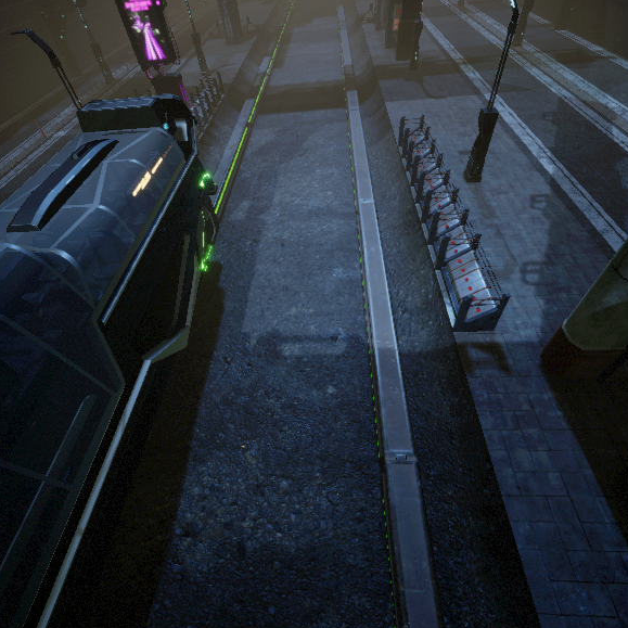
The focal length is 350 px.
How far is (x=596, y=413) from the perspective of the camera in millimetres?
7414

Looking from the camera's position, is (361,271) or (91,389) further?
(361,271)

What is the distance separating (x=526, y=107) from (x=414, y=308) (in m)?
14.6

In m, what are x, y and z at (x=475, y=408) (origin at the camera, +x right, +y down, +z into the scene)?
(3.55, 2.06, 7.69)

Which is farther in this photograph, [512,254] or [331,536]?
[512,254]

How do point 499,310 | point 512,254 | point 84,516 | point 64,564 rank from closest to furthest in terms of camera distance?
point 64,564
point 84,516
point 499,310
point 512,254

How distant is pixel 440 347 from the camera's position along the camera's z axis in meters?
9.30

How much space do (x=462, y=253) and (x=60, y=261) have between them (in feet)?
32.7

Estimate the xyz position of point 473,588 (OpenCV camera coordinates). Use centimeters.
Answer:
(287, 494, 635)

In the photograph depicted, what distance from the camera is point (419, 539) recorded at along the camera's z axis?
651 cm

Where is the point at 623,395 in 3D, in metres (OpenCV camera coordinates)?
(6.70, 1.75, 7.63)

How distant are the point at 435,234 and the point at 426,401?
5275 mm

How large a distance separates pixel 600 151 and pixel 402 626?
1782cm

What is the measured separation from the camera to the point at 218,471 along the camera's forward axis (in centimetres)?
828

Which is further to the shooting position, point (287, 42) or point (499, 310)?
point (287, 42)

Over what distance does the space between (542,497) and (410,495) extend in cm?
236

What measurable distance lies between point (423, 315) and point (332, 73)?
25662 mm

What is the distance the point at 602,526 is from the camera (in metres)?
6.15

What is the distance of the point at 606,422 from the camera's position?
23.9 ft

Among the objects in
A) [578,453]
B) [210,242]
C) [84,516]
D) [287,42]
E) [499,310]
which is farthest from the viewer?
[287,42]

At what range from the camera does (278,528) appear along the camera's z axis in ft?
24.4

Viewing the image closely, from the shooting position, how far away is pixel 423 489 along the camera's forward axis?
7656 mm

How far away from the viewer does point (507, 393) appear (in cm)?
785
